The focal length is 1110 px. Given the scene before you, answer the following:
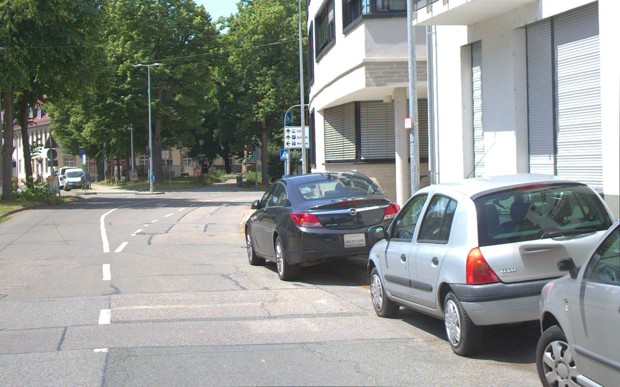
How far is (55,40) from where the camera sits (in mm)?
51123

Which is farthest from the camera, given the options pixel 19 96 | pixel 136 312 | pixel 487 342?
pixel 19 96

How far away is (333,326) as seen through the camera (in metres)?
11.2

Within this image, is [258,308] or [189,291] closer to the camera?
[258,308]

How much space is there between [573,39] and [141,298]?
21.9 ft

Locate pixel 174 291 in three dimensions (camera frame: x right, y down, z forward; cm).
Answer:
(-178, 135, 1478)

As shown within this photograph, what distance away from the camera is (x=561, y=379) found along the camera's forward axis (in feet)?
23.5

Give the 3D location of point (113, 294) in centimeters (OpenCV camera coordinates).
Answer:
(-254, 136, 1446)

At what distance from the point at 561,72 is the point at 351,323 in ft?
19.3

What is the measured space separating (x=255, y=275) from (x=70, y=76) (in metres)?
43.7

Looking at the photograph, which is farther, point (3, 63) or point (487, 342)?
point (3, 63)

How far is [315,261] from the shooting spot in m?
15.1

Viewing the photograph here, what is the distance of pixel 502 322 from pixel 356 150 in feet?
81.1

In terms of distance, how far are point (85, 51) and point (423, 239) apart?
143 feet

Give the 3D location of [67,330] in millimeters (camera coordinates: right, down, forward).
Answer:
(-2434, 1415, 11179)

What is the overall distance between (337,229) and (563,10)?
166 inches

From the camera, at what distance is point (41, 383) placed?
8.33m

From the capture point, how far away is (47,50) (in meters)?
50.5

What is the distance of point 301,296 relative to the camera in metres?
14.0

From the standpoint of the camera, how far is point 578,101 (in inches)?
587

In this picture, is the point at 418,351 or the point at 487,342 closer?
the point at 487,342

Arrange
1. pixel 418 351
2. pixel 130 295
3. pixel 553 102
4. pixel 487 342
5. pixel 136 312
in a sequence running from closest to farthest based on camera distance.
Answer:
pixel 487 342, pixel 418 351, pixel 136 312, pixel 130 295, pixel 553 102

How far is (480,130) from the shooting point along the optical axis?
18767 mm
